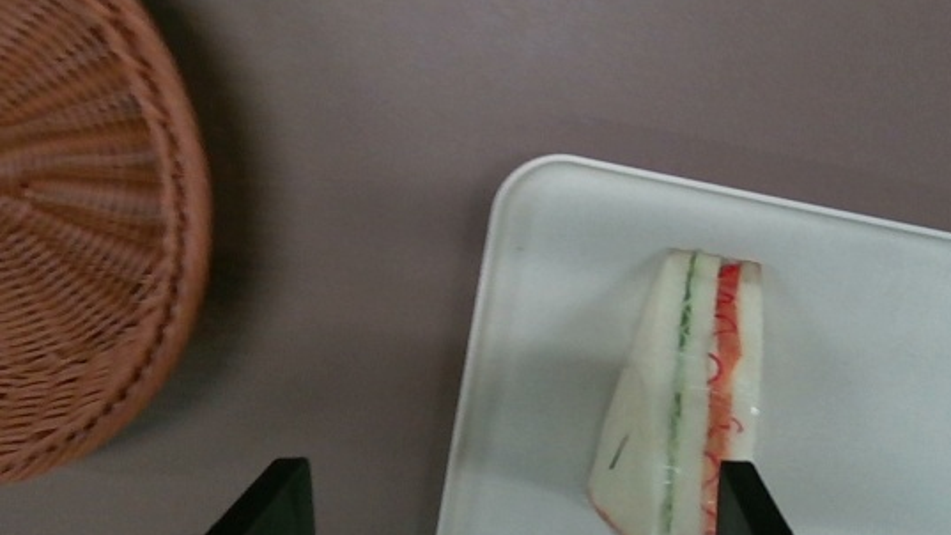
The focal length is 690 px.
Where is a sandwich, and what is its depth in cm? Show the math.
Position in the image: (686, 422)
Edge pixels: (615, 388), (755, 435)
Apparent size = sqrt((755 - 615)^2 + (435 - 388)^2) = 148 px
Actual size ≈ 6.9 cm
Depth = focal length * actual size / apparent size = 690 * 6.9 / 148 = 32.2 cm
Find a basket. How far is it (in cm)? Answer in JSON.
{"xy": [89, 202], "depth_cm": 33.0}
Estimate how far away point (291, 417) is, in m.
0.369
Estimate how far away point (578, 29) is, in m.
0.323
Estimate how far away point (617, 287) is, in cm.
34.9
